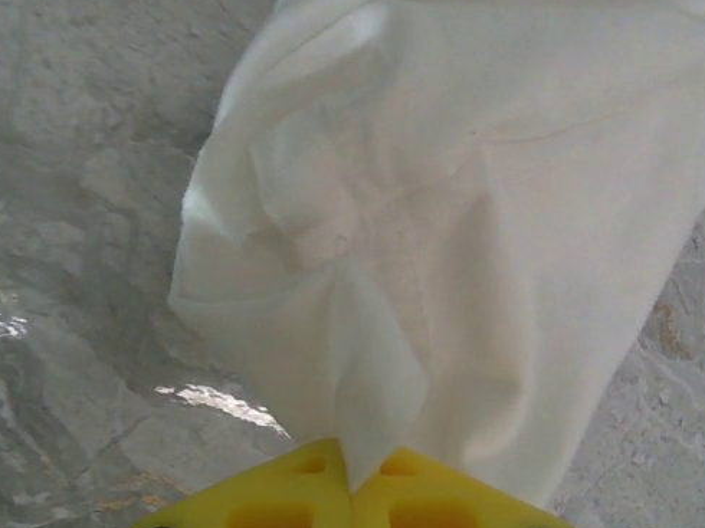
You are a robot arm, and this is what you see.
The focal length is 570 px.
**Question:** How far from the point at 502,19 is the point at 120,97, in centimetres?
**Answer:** roughly 9 centimetres

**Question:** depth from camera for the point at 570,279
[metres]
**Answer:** roughly 0.15 metres

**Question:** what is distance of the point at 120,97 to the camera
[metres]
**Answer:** roughly 0.11 metres

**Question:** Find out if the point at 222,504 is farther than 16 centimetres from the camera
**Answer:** no

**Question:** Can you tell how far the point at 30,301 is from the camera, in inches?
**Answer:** roughly 5 inches

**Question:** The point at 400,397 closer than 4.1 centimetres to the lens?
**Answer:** no

